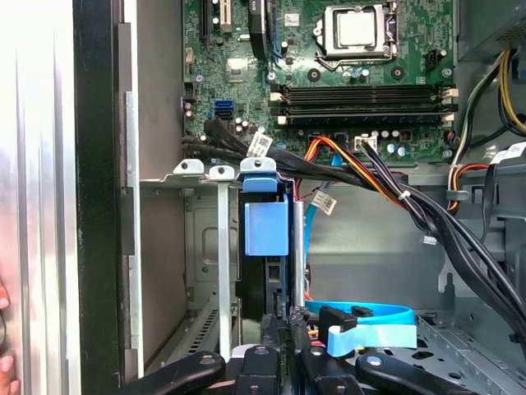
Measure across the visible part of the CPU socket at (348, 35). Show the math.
True size ≈ 7.2 cm
Opposite edges: (316, 38), (396, 33)
Apparent size = √((396 − 316)² + (38 − 33)²) = 80 px
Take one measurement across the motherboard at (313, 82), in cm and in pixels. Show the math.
True size ≈ 24.1 cm
Opposite edges: (185, 82), (453, 82)
Apparent size = 453 − 185 = 268 px
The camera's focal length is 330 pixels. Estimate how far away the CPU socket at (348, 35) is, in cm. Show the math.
Distance = focal length × true size ÷ apparent size = 330 × 7.2 ÷ 80 = 29.7 cm
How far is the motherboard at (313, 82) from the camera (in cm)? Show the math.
Distance = focal length × true size ÷ apparent size = 330 × 24.1 ÷ 268 = 29.7 cm
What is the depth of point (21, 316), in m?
0.329
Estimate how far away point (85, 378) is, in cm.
14.6
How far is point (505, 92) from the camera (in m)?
0.262
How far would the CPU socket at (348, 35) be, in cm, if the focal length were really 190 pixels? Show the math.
Distance = focal length × true size ÷ apparent size = 190 × 7.2 ÷ 80 = 17.1 cm
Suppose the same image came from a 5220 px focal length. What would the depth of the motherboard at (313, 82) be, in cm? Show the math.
Distance = focal length × true size ÷ apparent size = 5220 × 24.1 ÷ 268 = 469.4 cm
